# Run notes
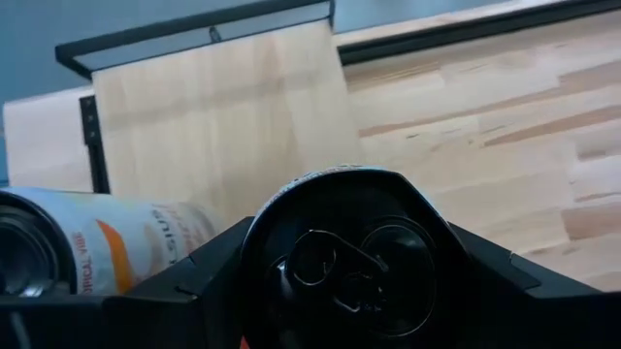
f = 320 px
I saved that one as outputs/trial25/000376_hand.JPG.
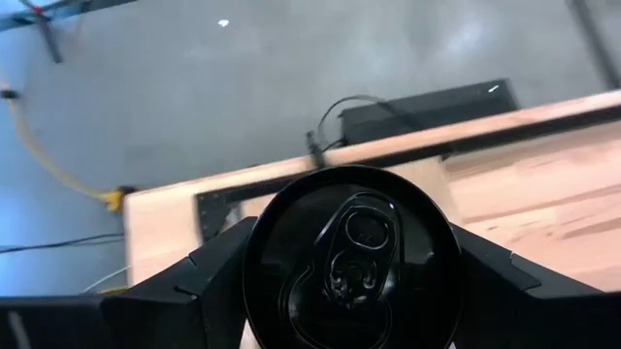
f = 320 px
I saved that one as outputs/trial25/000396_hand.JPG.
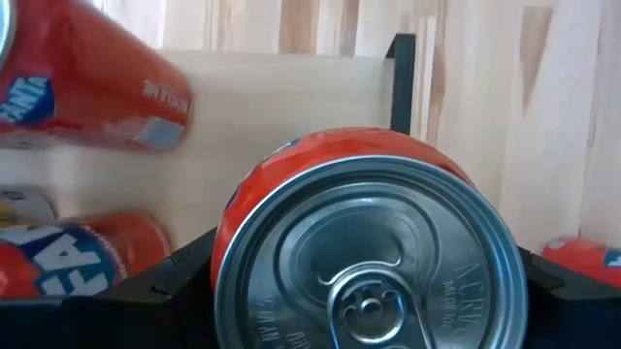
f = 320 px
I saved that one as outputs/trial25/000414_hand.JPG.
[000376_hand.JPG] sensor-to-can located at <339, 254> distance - 0.07 m.
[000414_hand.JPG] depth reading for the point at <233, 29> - 0.36 m.
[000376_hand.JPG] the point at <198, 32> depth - 0.23 m.
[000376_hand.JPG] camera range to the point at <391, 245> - 0.08 m.
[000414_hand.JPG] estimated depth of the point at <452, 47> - 0.35 m.
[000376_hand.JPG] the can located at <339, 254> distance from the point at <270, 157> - 0.18 m.
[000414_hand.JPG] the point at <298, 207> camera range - 0.07 m.
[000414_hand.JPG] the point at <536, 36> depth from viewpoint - 0.35 m.
